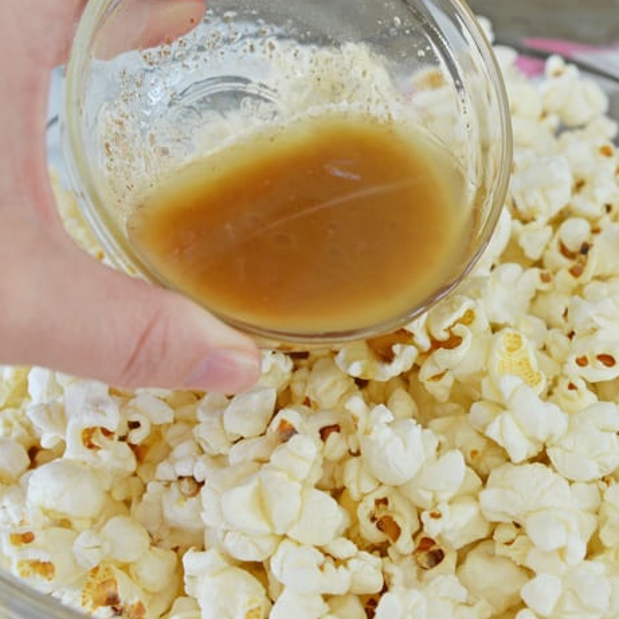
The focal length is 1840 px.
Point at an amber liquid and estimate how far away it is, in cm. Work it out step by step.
Location: (310, 226)
Edge pixels: (130, 239), (466, 212)
Size in pixels = √((466 - 130)² + (239 - 212)²) = 337 px
Real size ≈ 6.7 cm
Distance = focal length × real size / size in pixels = 1840 × 6.7 / 337 = 36.6 cm
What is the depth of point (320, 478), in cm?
36.3
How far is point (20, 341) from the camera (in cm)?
31.2
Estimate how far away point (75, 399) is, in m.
0.37
